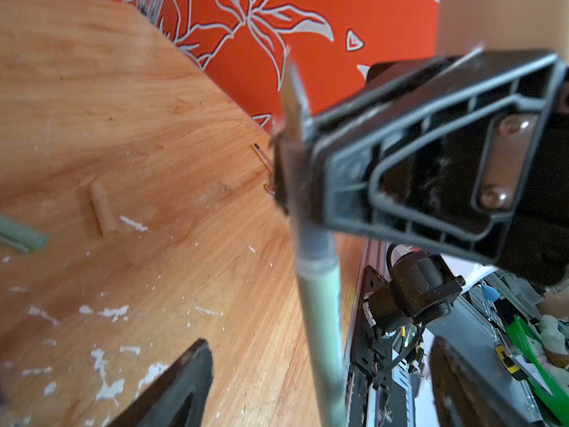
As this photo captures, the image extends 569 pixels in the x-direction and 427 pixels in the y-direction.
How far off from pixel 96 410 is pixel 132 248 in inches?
5.01

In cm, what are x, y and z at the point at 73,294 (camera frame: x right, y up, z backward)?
(-17.1, -6.2, -23.7)

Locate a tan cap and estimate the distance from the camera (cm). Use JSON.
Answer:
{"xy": [103, 214], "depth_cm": 28.9}

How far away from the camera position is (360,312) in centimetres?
40.5

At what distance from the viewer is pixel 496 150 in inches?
2.83

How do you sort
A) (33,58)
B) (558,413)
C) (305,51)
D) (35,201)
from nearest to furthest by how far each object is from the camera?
(35,201) → (33,58) → (305,51) → (558,413)

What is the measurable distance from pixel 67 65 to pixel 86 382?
0.38m

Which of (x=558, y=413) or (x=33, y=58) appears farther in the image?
(x=558, y=413)

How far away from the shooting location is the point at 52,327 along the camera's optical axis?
0.718ft

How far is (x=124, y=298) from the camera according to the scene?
0.25m

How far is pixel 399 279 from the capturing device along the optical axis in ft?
1.15

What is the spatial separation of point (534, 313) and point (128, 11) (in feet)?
5.42

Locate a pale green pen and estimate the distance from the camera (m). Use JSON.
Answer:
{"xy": [318, 301], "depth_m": 0.063}

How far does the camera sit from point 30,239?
0.776 ft

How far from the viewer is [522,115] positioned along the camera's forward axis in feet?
0.21

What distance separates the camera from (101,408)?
0.21 m

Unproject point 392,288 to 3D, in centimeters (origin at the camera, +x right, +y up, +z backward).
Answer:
(16.6, -10.6, -37.6)

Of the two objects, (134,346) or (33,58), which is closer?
(134,346)

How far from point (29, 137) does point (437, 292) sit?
1.609 ft
